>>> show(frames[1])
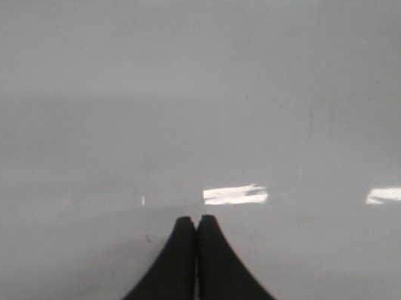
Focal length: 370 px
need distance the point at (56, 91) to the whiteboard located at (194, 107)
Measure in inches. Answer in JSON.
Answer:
{"result_in": 2.2}
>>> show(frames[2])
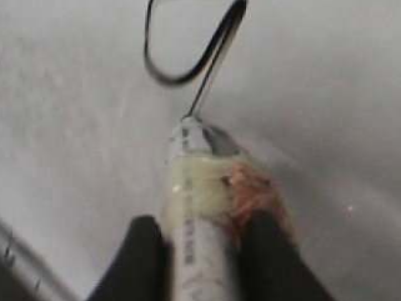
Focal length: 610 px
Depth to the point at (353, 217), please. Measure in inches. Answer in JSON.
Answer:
{"result_in": 7.0}
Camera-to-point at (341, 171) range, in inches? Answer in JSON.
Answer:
{"result_in": 6.9}
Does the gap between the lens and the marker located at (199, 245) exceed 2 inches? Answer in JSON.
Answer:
{"result": true}
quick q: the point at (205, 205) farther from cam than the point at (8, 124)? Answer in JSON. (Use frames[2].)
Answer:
{"result": false}
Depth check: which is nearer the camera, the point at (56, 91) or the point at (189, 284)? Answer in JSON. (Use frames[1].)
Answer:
{"result": "point at (189, 284)"}
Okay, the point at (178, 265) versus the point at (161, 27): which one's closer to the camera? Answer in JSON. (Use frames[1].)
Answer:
{"result": "point at (178, 265)"}
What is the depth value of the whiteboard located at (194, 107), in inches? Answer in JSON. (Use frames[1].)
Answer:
{"result_in": 5.9}
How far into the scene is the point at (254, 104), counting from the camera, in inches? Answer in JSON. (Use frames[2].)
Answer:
{"result_in": 7.3}
